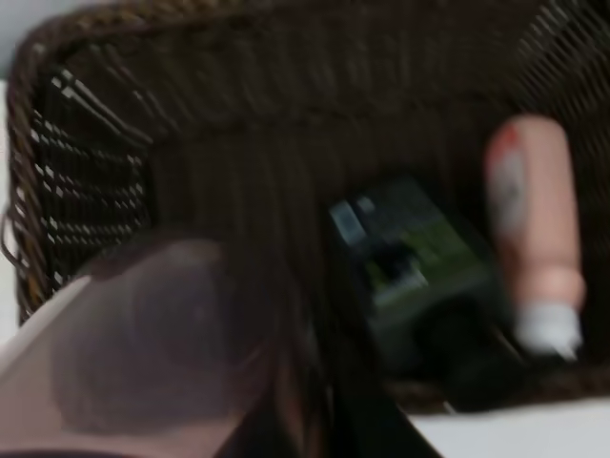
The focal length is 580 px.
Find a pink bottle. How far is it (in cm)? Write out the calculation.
Location: (533, 235)
Edge pixels: (520, 115), (550, 354)
Span in the image = sqrt((550 - 520)**2 + (354 - 115)**2) = 241 px
Actual span ~ 11.6 cm
Depth = focal length * actual span / span in the image = 580 * 11.6 / 241 = 27.9 cm
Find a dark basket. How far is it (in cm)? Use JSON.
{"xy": [86, 171], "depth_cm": 32.6}
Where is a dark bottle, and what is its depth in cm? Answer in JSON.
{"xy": [404, 262], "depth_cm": 26.7}
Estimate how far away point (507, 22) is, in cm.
30.7
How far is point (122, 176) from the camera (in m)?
0.353
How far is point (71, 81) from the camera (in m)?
0.313
